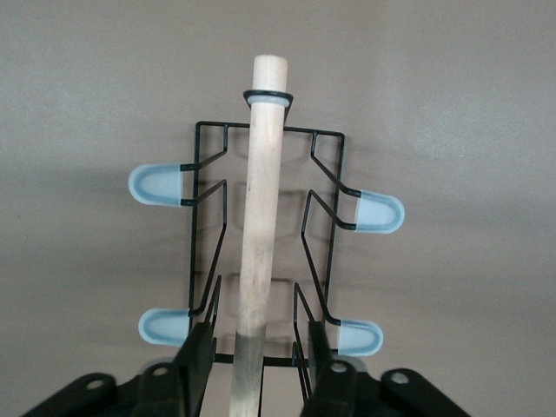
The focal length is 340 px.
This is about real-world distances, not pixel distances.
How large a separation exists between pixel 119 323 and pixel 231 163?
0.630 ft

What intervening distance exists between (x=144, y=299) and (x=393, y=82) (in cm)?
30.6

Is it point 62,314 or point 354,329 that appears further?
point 62,314

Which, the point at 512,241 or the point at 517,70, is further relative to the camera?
the point at 512,241

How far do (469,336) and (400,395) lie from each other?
11.48 inches

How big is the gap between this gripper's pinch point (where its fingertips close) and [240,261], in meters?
0.16

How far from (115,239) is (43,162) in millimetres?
93

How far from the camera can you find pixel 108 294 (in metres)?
0.32

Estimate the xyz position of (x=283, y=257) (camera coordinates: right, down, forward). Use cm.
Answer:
(0.3, 4.3, 32.0)

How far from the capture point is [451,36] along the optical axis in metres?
0.29

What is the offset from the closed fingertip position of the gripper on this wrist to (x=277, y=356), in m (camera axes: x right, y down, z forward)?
(0.007, 0.082, 0.171)

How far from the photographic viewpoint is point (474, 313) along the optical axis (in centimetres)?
33.2

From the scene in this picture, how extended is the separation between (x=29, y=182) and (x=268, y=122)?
0.28 meters

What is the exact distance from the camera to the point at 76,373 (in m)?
0.34

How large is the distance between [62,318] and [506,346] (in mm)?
443

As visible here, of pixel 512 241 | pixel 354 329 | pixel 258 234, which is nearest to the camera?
pixel 258 234

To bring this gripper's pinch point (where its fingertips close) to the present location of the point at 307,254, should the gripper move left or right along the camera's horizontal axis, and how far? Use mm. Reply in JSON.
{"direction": "right", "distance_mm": 35}

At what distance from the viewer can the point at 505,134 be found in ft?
1.00

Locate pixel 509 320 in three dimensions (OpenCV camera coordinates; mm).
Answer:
(229, 108, 333)

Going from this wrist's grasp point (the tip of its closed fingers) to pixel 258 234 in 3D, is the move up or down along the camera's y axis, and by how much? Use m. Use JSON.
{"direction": "up", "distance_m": 0.053}

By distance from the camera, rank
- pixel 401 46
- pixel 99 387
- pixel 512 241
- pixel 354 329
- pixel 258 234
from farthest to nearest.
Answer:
pixel 512 241
pixel 401 46
pixel 354 329
pixel 258 234
pixel 99 387

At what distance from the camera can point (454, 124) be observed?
30.3 cm

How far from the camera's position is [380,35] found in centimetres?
29.0

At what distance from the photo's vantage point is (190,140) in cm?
30.2

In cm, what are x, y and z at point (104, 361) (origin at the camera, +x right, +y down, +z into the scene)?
(-17.6, 15.0, 33.4)

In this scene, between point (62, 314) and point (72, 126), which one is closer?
point (72, 126)

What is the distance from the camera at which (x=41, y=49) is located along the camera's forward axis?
0.29m
